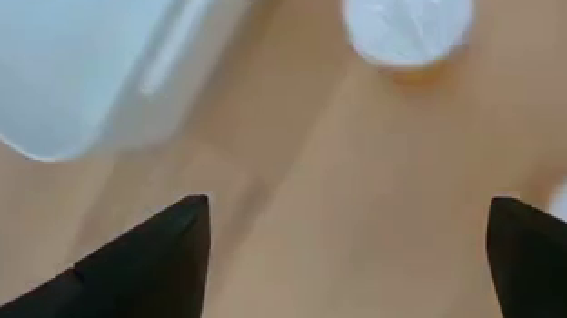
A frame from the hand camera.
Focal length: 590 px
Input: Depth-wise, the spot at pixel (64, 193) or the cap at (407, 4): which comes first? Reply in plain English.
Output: From the camera's viewpoint, the closer of the spot at pixel (64, 193) and the cap at (407, 4) is the cap at (407, 4).
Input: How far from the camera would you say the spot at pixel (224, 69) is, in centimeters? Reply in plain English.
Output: The distance from the camera to the spot at pixel (224, 69) is 28.5 cm.
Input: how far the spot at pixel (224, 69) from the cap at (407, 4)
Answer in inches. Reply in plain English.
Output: In the real scene, the spot at pixel (224, 69) and the cap at (407, 4) are separated by 4.4 in, point to point.
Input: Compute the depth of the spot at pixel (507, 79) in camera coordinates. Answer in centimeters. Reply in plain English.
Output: From the lens, the spot at pixel (507, 79) is about 25.4 cm away.
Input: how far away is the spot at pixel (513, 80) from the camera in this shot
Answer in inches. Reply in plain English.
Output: The estimated depth of the spot at pixel (513, 80) from the camera is 10.0 in.
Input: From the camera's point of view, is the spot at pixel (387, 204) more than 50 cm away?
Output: No.
